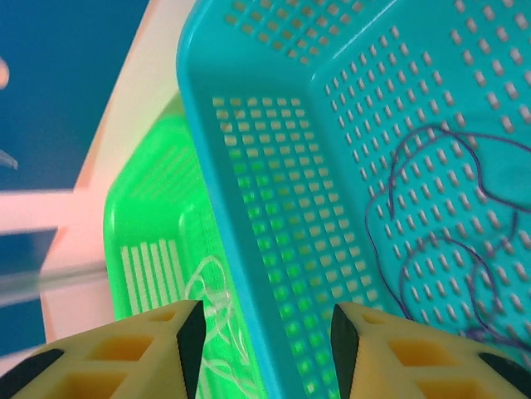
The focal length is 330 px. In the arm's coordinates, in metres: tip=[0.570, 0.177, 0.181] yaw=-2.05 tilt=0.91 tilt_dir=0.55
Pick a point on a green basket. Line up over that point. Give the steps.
Green basket: pixel (164, 253)
Spot straight below the gripper: (457, 248)
Gap right in the picture ≈ -0.336 m
Gap up in the picture ≈ -0.054 m
Picture right, in the arm's axes = (cos(yaw), sin(yaw)) = (cos(-2.05), sin(-2.05)) = (-0.461, -0.887)
Picture up, in the arm's axes = (-sin(yaw), cos(yaw)) = (0.887, -0.461)
Move = gap right × picture right + gap up × picture up = -0.336 × (-0.461, -0.887) + (-0.054) × (0.887, -0.461) = (0.107, 0.323) m
Target = tip + move = (0.570, 0.177) + (0.107, 0.323) = (0.677, 0.500) m
Length of the move = √(0.107² + 0.323²) = 0.340 m
Lined up already (within 0.02 m)? 0.340 ≥ 0.02, so no
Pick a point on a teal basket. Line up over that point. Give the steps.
Teal basket: pixel (304, 91)
Spot straight below the gripper: (457, 248)
Gap right in the picture ≈ -0.112 m
Gap up in the picture ≈ 0.113 m
Picture right, in the arm's axes = (cos(yaw), sin(yaw)) = (cos(-2.05), sin(-2.05)) = (-0.461, -0.887)
Picture up, in the arm's axes = (-sin(yaw), cos(yaw)) = (0.887, -0.461)
Move = gap right × picture right + gap up × picture up = -0.112 × (-0.461, -0.887) + 0.113 × (0.887, -0.461) = (0.152, 0.047) m
Target = tip + move = (0.570, 0.177) + (0.152, 0.047) = (0.722, 0.224) m
Length of the move = √(0.152² + 0.047²) = 0.159 m
Lined up already (within 0.02 m)? 0.159 ≥ 0.02, so no
